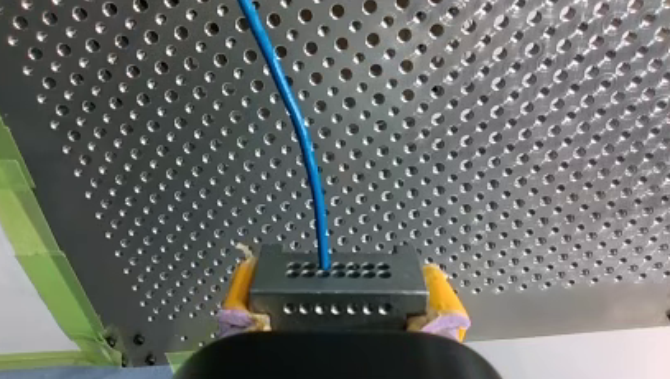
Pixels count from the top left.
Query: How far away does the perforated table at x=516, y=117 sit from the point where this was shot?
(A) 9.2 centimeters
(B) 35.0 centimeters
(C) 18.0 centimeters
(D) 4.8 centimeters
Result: B
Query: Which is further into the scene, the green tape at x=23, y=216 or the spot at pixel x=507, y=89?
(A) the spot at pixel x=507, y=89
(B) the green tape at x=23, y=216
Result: B
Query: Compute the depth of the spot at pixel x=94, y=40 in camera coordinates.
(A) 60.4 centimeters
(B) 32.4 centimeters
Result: B
